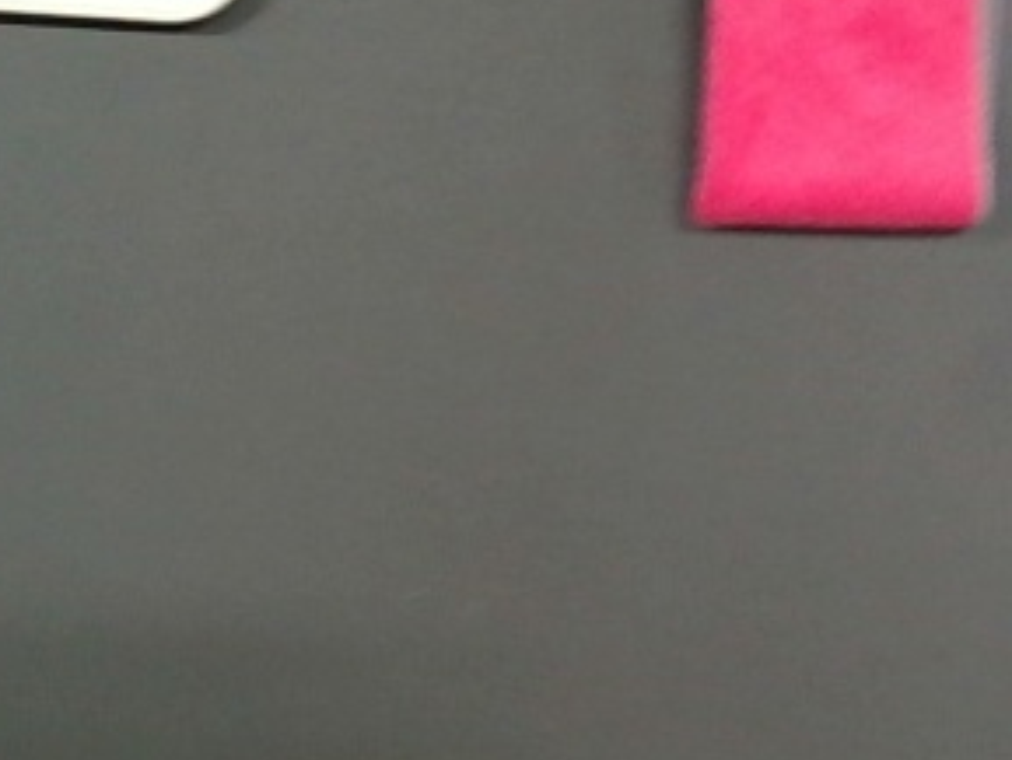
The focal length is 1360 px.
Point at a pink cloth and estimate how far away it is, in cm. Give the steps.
Position in the image: (845, 33)
Opposite edges: (705, 74), (989, 83)
Apparent span = √((989 - 705)² + (83 - 74)²) = 284 px
Real span ≈ 11.6 cm
Depth = focal length · real span / apparent span = 1360 · 11.6 / 284 = 55.5 cm
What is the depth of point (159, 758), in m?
0.610
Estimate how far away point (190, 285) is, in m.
0.579
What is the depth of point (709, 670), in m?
0.609
